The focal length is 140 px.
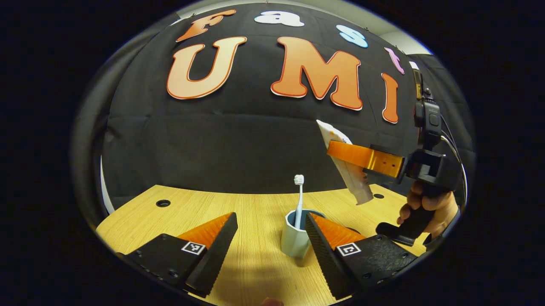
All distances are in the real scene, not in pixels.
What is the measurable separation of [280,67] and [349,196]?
0.655 meters

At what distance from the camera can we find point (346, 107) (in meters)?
0.450

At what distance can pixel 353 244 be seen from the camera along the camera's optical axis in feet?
0.203

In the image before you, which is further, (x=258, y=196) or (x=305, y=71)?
(x=258, y=196)

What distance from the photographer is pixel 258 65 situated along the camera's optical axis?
1.223 feet

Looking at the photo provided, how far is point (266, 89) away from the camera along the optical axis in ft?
1.329

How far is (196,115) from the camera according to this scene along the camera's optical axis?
399mm

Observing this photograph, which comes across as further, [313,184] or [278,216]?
[313,184]

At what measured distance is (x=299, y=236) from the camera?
0.627 feet

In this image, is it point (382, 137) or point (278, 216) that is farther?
point (382, 137)

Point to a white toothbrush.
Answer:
[299,197]

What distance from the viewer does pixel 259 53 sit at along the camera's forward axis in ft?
1.175

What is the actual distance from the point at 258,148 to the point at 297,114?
194 millimetres

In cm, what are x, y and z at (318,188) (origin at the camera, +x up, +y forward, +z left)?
(-16.5, 56.5, -20.7)

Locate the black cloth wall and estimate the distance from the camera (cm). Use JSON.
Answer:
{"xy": [238, 144], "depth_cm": 45.4}

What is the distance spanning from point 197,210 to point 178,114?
38.5 centimetres

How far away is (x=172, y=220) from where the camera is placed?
27.4 cm

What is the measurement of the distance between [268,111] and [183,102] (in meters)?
0.310

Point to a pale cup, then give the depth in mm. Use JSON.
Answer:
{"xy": [296, 233], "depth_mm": 193}

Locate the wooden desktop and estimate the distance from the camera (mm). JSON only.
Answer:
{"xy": [251, 212], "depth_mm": 397}

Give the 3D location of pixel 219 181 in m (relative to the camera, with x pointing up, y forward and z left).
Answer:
(-0.116, 0.492, 0.204)
